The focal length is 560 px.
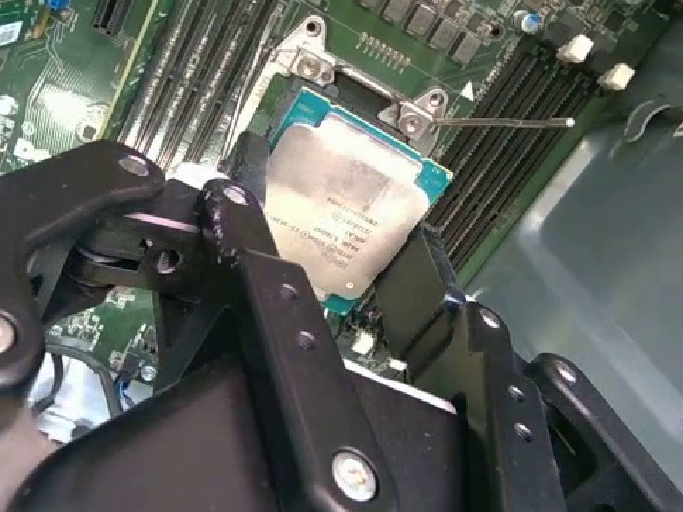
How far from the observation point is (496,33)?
8.48 inches

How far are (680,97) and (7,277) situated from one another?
22.0cm

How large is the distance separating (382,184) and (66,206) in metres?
0.080

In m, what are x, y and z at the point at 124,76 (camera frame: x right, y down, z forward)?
(-0.083, -0.069, 0.204)

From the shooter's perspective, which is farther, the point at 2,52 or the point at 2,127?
the point at 2,127

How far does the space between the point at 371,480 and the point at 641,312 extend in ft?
0.491

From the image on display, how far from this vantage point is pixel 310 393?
6.9 centimetres

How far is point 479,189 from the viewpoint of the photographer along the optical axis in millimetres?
242

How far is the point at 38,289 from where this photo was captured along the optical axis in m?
0.081

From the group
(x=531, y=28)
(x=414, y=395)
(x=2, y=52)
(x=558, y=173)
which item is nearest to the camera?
(x=414, y=395)

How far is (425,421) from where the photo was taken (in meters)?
0.089

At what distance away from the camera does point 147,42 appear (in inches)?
7.92

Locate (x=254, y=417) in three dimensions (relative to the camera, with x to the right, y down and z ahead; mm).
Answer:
(-11, 20, 70)

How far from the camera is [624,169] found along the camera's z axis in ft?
0.715

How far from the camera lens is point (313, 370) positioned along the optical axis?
73 mm

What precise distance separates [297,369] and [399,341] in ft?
0.220

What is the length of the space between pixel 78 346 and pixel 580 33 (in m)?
0.260

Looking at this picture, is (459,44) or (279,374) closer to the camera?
(279,374)

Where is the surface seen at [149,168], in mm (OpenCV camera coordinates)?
(-36, -17, 102)

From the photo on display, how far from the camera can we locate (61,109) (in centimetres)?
21.2

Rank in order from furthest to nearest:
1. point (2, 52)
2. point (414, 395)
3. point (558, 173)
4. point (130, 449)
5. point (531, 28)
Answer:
point (558, 173) > point (531, 28) > point (2, 52) > point (414, 395) > point (130, 449)

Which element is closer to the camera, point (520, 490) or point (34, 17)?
point (520, 490)

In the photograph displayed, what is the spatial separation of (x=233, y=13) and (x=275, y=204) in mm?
100
